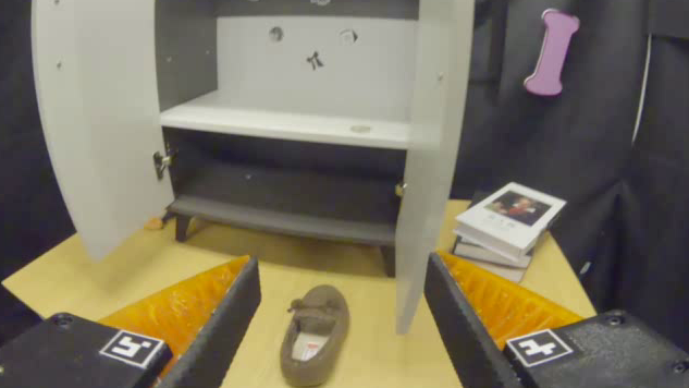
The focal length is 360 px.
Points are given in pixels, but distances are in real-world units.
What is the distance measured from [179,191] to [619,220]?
1423 millimetres

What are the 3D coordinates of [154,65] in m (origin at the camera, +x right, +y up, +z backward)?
(-0.347, 0.245, -0.518)

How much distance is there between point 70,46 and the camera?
1.042ft

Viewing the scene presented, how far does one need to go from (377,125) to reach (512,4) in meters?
0.712

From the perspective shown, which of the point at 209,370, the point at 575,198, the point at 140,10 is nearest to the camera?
the point at 209,370

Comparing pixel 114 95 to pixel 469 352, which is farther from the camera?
pixel 114 95

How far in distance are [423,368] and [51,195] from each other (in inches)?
38.22

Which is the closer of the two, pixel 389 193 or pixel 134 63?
pixel 134 63

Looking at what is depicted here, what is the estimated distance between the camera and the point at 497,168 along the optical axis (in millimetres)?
1121

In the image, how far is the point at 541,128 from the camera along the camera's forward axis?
101.0 centimetres

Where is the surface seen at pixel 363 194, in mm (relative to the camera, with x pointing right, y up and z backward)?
(40, -2, -751)

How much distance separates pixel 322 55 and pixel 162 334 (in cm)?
77.3

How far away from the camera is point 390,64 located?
730 mm

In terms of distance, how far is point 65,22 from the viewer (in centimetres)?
29.2

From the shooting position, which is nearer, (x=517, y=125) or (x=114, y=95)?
(x=114, y=95)

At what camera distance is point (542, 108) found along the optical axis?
0.975 metres

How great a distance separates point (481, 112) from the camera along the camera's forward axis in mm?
1032

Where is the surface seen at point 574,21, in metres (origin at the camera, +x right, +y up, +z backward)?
(0.745, 0.565, -0.790)

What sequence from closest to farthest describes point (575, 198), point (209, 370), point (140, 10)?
point (209, 370)
point (140, 10)
point (575, 198)

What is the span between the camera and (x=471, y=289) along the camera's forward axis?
124 millimetres

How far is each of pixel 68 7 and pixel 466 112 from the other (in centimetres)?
108.4

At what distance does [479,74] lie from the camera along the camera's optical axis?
3.177ft

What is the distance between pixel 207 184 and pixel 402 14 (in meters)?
0.621
